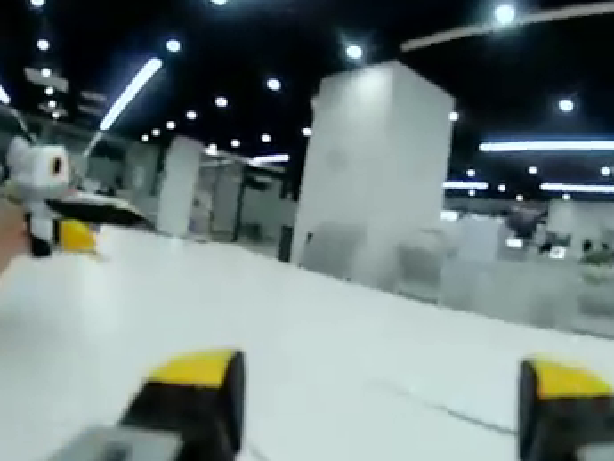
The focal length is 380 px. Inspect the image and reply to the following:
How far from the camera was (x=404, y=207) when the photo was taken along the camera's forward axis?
9.666 ft

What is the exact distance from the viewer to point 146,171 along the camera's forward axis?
593.0 cm

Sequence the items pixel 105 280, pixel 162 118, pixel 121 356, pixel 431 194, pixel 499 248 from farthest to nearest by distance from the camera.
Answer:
1. pixel 162 118
2. pixel 431 194
3. pixel 499 248
4. pixel 105 280
5. pixel 121 356

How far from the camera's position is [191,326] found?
0.579 metres

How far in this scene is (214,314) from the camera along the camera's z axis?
2.202ft

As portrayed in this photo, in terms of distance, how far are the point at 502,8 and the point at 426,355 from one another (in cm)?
263.1

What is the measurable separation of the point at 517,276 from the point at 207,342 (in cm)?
111.3

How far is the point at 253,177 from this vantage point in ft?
17.743

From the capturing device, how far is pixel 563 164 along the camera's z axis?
4.496m

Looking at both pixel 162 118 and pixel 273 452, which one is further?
pixel 162 118

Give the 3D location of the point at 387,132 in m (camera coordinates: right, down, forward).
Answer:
(0.610, -0.752, 2.772)

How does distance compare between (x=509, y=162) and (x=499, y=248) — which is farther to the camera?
(x=509, y=162)

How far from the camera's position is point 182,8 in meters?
2.811

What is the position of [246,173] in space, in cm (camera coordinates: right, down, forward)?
(-90.0, -81.4, 544.3)

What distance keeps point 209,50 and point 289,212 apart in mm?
2307

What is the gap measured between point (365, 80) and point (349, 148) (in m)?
0.605

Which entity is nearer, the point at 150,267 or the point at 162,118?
the point at 150,267

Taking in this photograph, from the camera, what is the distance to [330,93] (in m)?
3.272

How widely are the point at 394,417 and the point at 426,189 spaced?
2920mm

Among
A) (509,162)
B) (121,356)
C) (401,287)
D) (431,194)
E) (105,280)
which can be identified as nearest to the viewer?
(121,356)

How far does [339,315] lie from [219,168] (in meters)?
5.166

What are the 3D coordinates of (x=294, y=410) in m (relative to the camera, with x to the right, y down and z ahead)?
(-0.020, 0.189, 0.364)

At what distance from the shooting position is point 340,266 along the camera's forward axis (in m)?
2.261
